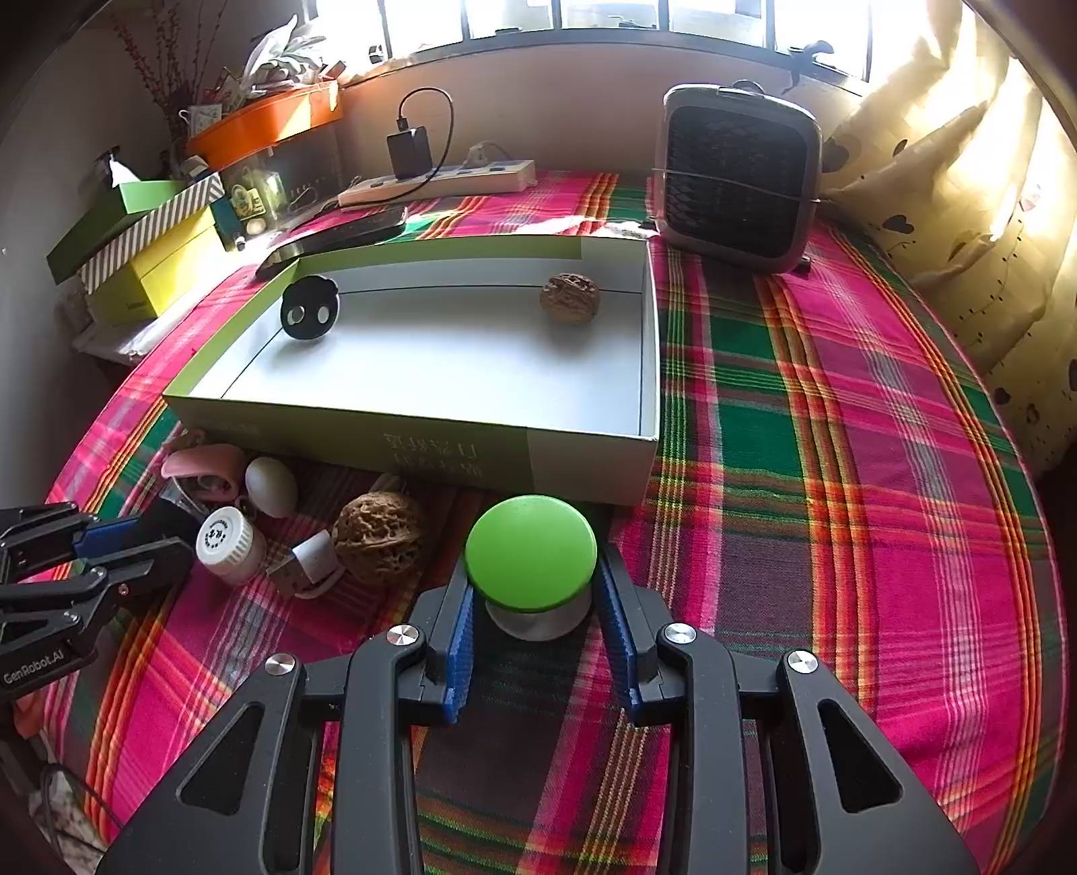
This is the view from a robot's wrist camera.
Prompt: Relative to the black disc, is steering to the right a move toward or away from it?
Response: Away from

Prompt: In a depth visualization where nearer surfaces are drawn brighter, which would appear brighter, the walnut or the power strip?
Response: The walnut

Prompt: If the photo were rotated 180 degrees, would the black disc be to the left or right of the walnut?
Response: Right

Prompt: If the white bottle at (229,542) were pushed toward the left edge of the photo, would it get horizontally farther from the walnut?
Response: Yes

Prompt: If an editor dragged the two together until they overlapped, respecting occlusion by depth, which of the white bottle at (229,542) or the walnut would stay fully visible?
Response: The white bottle

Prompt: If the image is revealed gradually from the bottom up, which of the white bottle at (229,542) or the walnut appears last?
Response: The walnut

